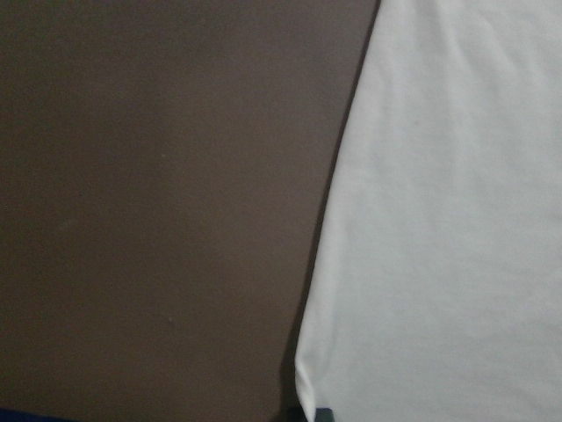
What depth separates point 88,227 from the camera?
18.7 centimetres

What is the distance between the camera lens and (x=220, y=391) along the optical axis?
18.5cm

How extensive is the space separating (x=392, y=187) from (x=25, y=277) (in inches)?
6.84

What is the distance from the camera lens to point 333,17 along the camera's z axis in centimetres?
18.9

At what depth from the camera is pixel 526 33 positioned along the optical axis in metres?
0.196

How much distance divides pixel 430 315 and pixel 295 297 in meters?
0.064

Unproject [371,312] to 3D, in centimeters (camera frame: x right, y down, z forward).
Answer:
(4.2, 4.6, 19.1)

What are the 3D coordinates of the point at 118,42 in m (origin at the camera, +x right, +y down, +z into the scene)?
(-0.073, -0.077, 0.183)

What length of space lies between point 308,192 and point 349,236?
0.029 meters

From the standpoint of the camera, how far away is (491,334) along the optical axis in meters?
0.192

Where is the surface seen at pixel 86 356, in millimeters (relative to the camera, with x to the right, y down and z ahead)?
(-89, 65, 185)

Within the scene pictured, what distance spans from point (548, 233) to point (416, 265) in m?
0.064

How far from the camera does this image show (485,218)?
192 mm

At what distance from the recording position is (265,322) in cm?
18.6

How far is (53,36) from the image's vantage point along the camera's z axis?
18.5cm

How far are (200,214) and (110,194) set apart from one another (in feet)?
0.139

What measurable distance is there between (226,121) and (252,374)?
115mm

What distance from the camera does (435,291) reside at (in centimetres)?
19.1
